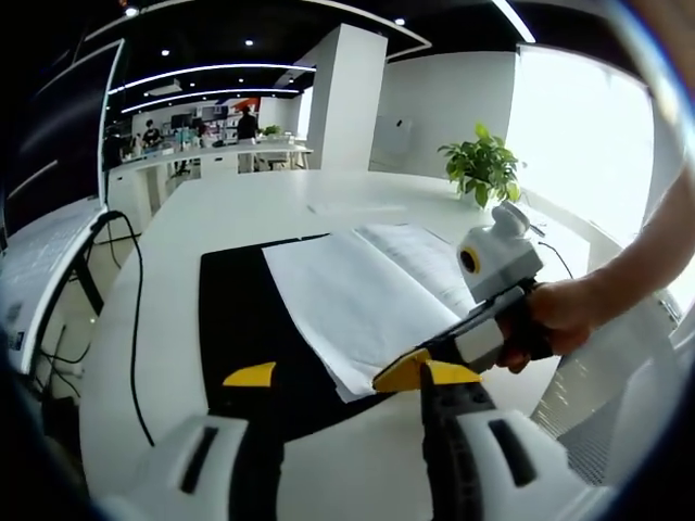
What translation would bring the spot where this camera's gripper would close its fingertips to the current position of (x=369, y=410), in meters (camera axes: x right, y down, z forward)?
(0.013, 0.073, 0.053)

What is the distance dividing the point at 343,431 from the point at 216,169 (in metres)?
2.40

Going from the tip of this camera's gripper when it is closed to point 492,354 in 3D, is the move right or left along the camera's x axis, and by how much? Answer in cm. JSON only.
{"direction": "right", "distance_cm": 9.8}

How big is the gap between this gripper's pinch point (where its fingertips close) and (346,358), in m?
0.10

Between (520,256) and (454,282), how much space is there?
0.19 m

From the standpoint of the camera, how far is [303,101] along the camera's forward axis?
5.58 meters

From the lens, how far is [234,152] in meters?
1.88

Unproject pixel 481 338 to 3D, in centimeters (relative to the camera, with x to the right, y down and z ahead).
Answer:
(9.1, 5.4, 13.3)

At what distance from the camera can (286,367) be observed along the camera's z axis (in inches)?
7.71

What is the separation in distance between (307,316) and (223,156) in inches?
89.31

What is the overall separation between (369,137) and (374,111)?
1.286ft

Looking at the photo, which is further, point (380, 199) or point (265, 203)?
point (380, 199)

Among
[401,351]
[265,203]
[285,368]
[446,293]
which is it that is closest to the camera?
[285,368]

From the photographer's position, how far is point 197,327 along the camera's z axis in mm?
212

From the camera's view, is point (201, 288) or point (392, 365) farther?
point (201, 288)

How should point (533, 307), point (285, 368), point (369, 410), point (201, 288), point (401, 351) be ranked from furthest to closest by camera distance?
1. point (201, 288)
2. point (401, 351)
3. point (285, 368)
4. point (369, 410)
5. point (533, 307)

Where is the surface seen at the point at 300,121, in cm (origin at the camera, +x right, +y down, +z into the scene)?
(-149.9, -414.4, 577.3)

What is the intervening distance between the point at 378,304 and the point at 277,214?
0.35 metres

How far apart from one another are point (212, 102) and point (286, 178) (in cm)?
679.8

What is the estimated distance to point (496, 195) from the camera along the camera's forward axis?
843mm

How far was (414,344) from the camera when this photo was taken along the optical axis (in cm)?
23.1

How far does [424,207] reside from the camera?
72.7cm

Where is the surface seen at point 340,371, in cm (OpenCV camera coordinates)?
(-1.0, 10.5, 19.8)

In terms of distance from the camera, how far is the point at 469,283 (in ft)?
0.65

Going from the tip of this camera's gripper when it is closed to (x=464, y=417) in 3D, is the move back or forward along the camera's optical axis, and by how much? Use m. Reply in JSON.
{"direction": "back", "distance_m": 0.059}

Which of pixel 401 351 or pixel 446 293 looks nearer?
pixel 401 351

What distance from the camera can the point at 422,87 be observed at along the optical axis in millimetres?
2574
